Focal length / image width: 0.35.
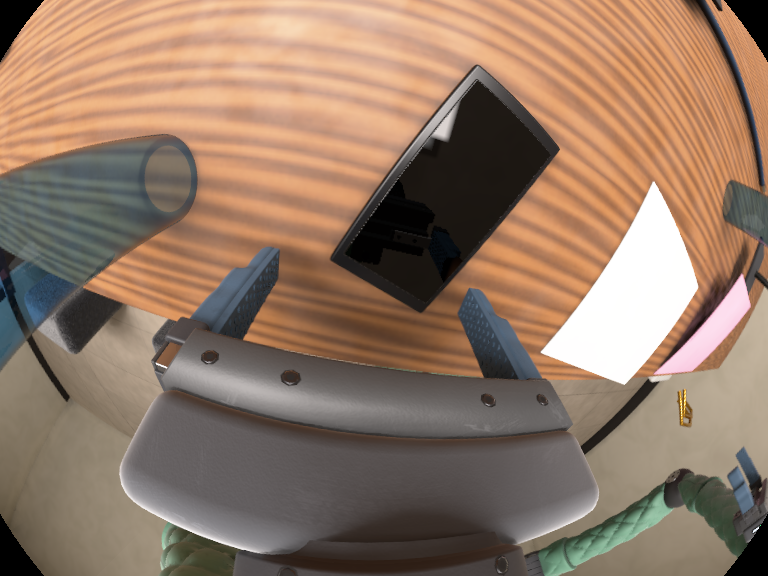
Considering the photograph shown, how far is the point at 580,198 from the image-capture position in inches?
5.99

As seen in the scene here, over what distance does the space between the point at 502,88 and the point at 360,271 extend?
5.62 inches

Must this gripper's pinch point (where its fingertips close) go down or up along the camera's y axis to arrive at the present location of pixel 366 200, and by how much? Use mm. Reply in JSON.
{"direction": "up", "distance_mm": 49}

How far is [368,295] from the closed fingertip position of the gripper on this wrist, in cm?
3.6

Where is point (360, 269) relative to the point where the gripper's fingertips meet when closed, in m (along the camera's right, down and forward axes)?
(-0.009, -0.009, 0.015)

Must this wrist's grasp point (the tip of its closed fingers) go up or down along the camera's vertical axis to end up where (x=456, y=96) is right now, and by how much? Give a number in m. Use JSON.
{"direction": "up", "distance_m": 0.101}

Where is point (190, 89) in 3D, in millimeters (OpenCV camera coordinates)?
(-123, -126, 105)

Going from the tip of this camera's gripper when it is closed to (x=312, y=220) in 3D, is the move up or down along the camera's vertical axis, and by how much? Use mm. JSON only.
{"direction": "up", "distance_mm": 39}

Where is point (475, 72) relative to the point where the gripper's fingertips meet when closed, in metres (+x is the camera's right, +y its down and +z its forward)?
(0.056, -0.115, -0.045)

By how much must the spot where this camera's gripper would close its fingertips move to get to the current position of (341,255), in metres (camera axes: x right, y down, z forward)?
(-0.021, -0.017, 0.010)

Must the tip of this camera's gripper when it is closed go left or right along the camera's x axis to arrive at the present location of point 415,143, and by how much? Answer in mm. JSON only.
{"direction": "right", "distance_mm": 22}

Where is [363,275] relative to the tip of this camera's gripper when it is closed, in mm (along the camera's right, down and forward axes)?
(-8, -5, 18)

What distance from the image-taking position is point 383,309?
194mm

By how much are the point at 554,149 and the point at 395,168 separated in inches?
4.05

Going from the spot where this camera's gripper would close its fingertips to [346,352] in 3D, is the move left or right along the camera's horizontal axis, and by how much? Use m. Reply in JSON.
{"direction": "left", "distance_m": 0.025}

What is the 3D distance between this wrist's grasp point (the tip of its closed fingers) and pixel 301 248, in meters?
0.055

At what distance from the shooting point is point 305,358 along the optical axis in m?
0.062

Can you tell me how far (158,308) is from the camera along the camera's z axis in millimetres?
187

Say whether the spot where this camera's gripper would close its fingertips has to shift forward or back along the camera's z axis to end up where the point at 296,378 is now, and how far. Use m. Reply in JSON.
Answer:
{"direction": "back", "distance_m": 0.097}
